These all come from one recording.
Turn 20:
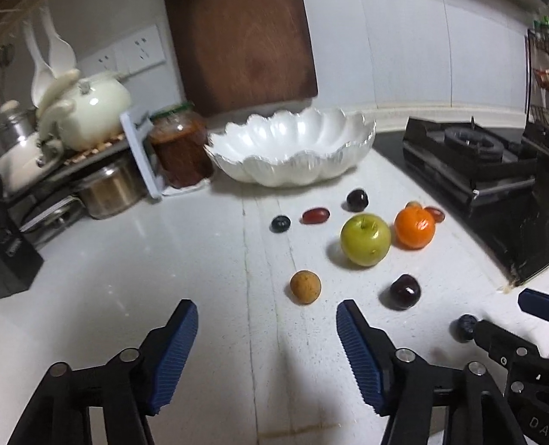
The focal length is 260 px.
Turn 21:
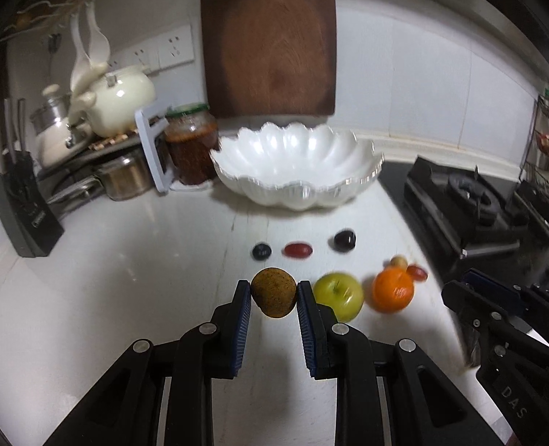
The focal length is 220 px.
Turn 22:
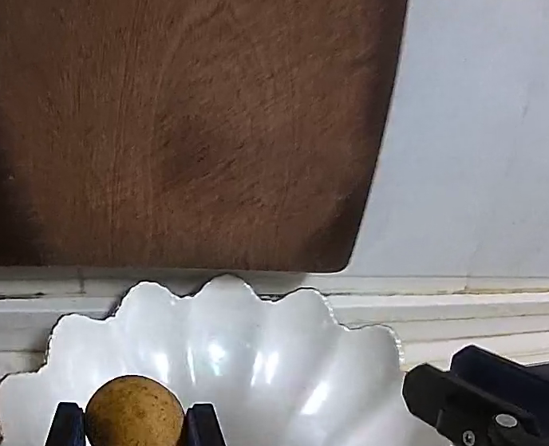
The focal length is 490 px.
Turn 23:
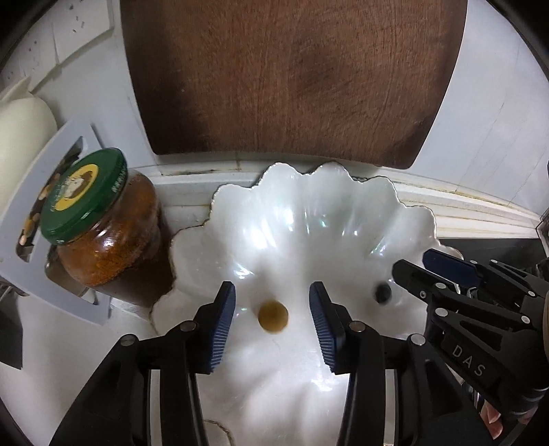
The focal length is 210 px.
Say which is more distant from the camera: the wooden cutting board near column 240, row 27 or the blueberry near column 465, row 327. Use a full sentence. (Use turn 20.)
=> Between the wooden cutting board near column 240, row 27 and the blueberry near column 465, row 327, the object deeper in the scene is the wooden cutting board.
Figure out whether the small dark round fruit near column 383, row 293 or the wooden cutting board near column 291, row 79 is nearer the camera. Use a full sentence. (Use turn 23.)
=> Comparing the wooden cutting board near column 291, row 79 and the small dark round fruit near column 383, row 293, the smaller distance from the camera belongs to the wooden cutting board.
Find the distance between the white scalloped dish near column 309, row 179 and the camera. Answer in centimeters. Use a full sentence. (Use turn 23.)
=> Seen from the camera, the white scalloped dish near column 309, row 179 lies at a depth of 22.0 centimetres.
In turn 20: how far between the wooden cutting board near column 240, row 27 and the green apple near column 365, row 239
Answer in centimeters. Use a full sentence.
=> In the real scene, the wooden cutting board near column 240, row 27 and the green apple near column 365, row 239 are separated by 46.4 centimetres, point to point.
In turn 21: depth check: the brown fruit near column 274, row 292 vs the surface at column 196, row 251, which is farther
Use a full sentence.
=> Of the brown fruit near column 274, row 292 and the surface at column 196, row 251, the camera is farther from the surface at column 196, row 251.
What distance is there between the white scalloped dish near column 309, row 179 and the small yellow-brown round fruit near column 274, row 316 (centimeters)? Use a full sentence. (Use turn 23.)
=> The estimated distance from the small yellow-brown round fruit near column 274, row 316 to the white scalloped dish near column 309, row 179 is 14.5 centimetres.
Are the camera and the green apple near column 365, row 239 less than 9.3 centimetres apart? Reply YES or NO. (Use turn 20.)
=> NO.
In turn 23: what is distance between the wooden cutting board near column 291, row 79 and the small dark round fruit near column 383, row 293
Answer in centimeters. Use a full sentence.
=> Taking depth into account, the wooden cutting board near column 291, row 79 and the small dark round fruit near column 383, row 293 are 22.2 centimetres apart.
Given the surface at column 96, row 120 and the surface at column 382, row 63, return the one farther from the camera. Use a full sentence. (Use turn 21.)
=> From the camera's viewpoint, the farther of the surface at column 96, row 120 and the surface at column 382, row 63 is the surface at column 382, row 63.
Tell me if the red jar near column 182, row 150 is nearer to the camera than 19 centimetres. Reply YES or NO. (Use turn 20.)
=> NO.
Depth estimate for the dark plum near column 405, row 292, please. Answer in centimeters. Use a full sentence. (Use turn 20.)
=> Along the camera's viewing axis, the dark plum near column 405, row 292 is 18.7 centimetres out.
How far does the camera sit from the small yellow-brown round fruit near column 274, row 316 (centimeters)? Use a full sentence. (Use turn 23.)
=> From the lens, the small yellow-brown round fruit near column 274, row 316 is about 17.7 centimetres away.
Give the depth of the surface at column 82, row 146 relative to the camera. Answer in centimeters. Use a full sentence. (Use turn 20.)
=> The z-distance from the camera to the surface at column 82, row 146 is 37.1 centimetres.
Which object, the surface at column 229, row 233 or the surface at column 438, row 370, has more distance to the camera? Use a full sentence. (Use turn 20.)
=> In terms of distance to the camera, between the surface at column 229, row 233 and the surface at column 438, row 370 the larger belongs to the surface at column 229, row 233.
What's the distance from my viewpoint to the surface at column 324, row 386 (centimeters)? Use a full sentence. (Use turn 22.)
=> The camera sees the surface at column 324, row 386 at a depth of 34.4 centimetres.
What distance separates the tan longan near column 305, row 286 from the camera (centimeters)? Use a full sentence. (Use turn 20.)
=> The camera is separated from the tan longan near column 305, row 286 by 21.1 centimetres.
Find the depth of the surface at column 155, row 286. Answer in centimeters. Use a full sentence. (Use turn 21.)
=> The photo places the surface at column 155, row 286 at a depth of 23.1 centimetres.
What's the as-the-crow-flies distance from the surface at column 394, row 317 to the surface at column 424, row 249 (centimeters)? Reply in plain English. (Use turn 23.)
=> Straight-line distance, the surface at column 394, row 317 to the surface at column 424, row 249: 8.2 centimetres.
